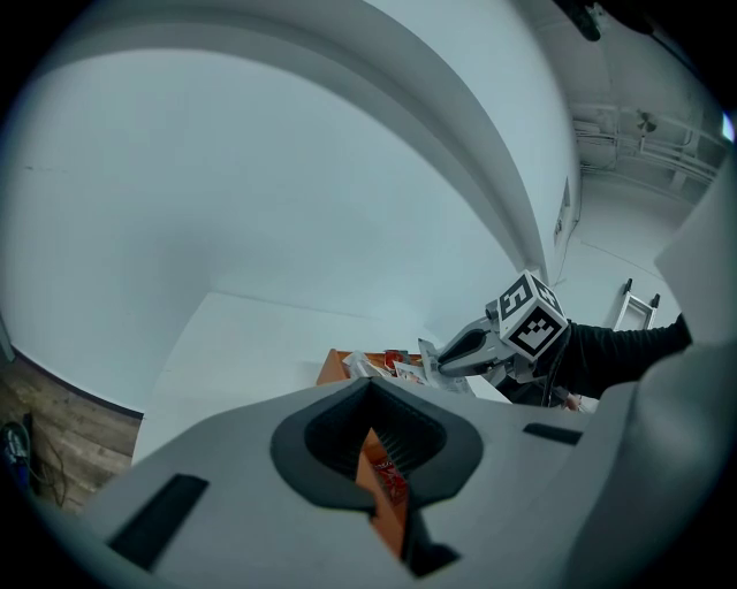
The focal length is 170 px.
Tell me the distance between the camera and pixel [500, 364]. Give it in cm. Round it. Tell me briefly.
The depth at pixel [500, 364] is 20 cm.
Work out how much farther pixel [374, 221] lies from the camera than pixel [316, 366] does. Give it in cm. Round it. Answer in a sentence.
Along the optical axis, pixel [374, 221] is offset behind pixel [316, 366] by 17 cm.
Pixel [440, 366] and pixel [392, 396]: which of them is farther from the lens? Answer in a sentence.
Of pixel [440, 366] and pixel [392, 396], the camera is farther from pixel [440, 366].
